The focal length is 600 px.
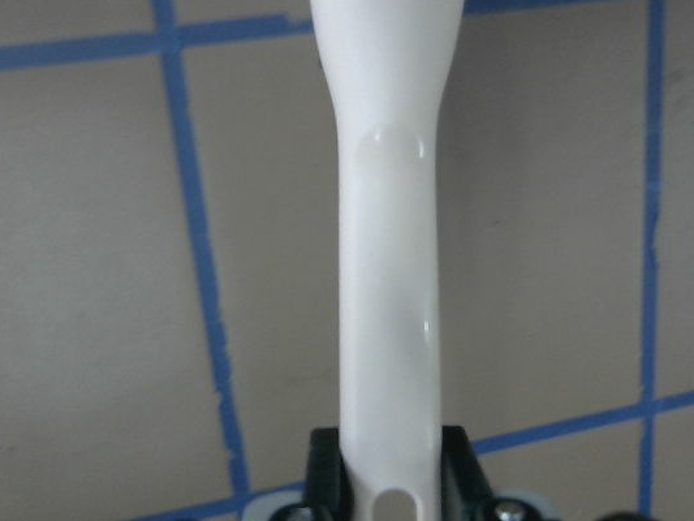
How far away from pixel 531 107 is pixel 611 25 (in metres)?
0.059

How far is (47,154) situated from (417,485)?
226mm

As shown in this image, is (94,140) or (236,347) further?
(236,347)

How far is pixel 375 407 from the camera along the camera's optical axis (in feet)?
0.480

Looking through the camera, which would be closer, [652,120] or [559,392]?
[652,120]

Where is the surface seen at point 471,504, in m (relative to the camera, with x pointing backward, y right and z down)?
(-0.124, 0.025, 0.050)

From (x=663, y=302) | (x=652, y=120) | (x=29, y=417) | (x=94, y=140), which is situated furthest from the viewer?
(x=663, y=302)

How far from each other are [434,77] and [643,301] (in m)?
0.264

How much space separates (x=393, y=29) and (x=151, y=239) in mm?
188

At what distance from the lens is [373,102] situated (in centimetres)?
14.8

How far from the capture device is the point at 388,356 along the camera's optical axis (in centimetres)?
14.7

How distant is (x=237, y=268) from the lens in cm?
30.5

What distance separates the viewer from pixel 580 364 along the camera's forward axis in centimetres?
35.8

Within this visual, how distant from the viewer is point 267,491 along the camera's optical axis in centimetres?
34.0

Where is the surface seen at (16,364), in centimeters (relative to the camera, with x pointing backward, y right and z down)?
(-29.7, -16.2, 5.1)

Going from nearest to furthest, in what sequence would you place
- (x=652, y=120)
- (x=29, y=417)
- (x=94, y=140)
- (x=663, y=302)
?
1. (x=94, y=140)
2. (x=29, y=417)
3. (x=652, y=120)
4. (x=663, y=302)

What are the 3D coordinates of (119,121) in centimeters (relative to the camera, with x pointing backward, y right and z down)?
(-27.7, -10.6, -6.4)

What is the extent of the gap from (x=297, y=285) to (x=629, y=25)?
0.725ft

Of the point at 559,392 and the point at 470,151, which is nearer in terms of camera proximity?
the point at 470,151

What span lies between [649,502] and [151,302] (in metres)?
0.337

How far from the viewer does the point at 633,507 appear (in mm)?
393

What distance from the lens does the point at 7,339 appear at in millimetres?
293

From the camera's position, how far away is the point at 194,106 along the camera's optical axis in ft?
0.924
